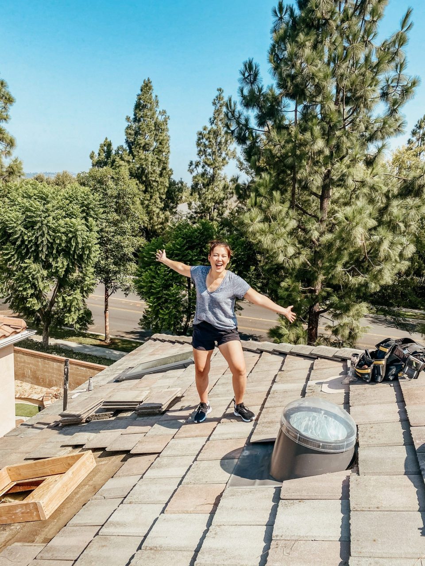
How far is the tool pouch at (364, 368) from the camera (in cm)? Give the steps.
Endpoints: (366, 350), (363, 380)
True size ≈ 33.5 cm
Apparent size = √((366 − 363)² + (380 − 350)²) = 30 px
Focal length ≈ 430 px
Distance from the camera = focal length × true size ÷ apparent size = 430 × 33.5 ÷ 30 = 480.2 cm
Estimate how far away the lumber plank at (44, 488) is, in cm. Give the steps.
Endpoints: (26, 500), (63, 474)
True size ≈ 42.3 cm
Apparent size = √((63 − 26)² + (500 − 474)²) = 45 px
Distance from the camera = focal length × true size ÷ apparent size = 430 × 42.3 ÷ 45 = 404.2 cm
